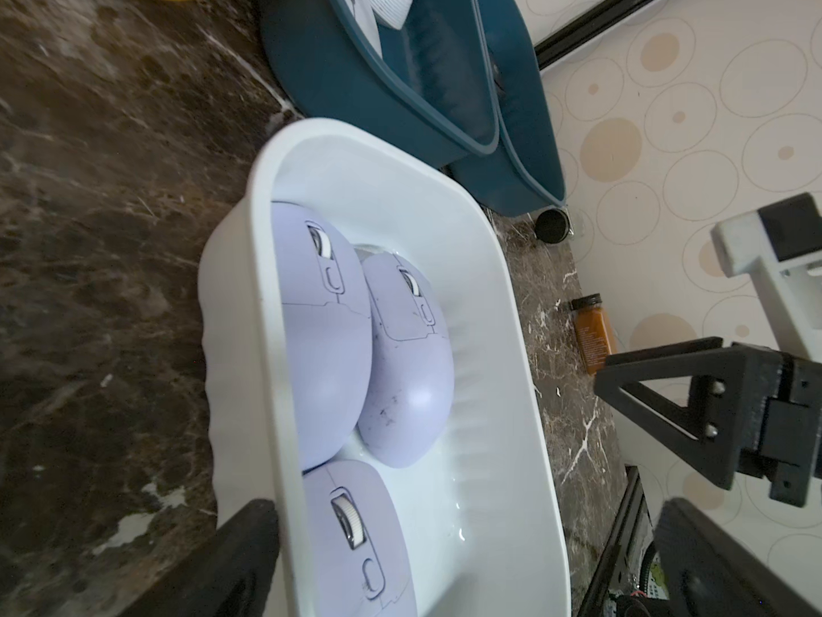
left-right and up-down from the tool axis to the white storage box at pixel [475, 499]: Right 1cm / down 12cm.
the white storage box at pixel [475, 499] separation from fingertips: 16cm.
